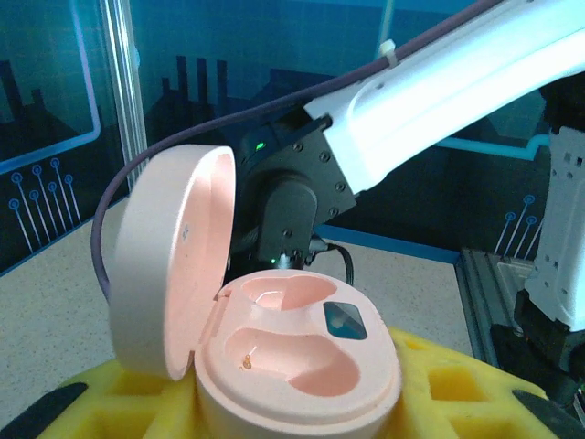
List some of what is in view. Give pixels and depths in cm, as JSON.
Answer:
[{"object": "open pink charging case", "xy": [298, 352], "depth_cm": 6.9}]

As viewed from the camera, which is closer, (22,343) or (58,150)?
(22,343)

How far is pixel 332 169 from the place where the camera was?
0.21m

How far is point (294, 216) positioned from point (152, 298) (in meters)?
0.16

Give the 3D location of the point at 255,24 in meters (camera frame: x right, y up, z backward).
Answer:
(-0.065, 0.343, -0.623)

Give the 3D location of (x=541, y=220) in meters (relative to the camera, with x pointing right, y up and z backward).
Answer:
(0.455, -0.003, -0.643)

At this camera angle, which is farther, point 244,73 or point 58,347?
point 244,73

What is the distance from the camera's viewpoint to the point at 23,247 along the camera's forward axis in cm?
60.2

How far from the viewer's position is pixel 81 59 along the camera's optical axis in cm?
63.5

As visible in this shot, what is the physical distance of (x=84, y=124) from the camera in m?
0.67

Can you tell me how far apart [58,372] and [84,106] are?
0.48 metres

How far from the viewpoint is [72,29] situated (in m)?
0.61

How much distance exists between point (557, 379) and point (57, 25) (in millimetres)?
855

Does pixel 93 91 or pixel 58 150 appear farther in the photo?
pixel 93 91

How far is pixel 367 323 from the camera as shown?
0.08 metres

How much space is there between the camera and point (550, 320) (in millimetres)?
359

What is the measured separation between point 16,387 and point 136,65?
591mm

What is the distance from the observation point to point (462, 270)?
0.66 m
